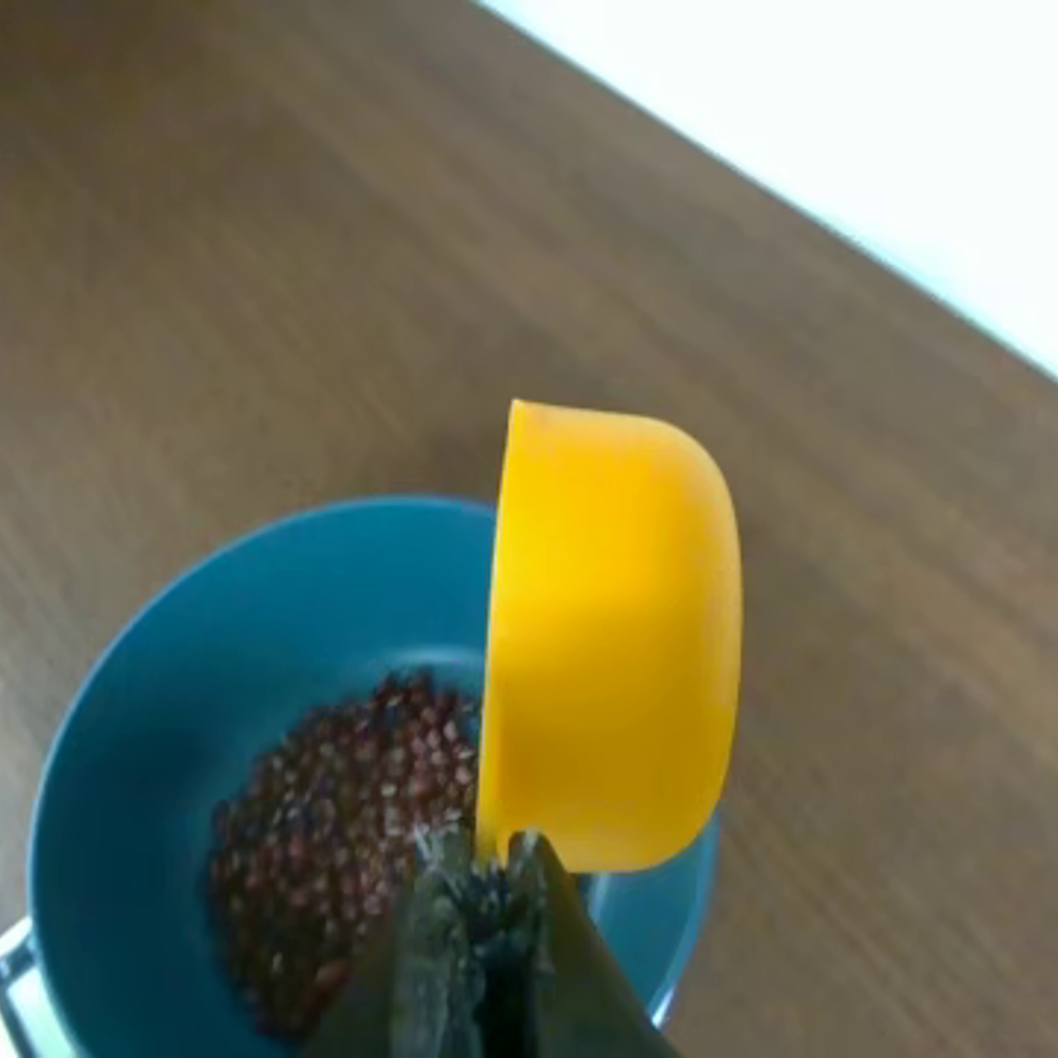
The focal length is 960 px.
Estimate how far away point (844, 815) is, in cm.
32.2
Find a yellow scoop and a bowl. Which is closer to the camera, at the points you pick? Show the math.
Yellow scoop: pixel (615, 589), depth ≈ 10.7 cm
Bowl: pixel (342, 598), depth ≈ 29.6 cm
Depths: 10.7 < 29.6
Closer: yellow scoop
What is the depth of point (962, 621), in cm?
35.7
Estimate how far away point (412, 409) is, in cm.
42.9
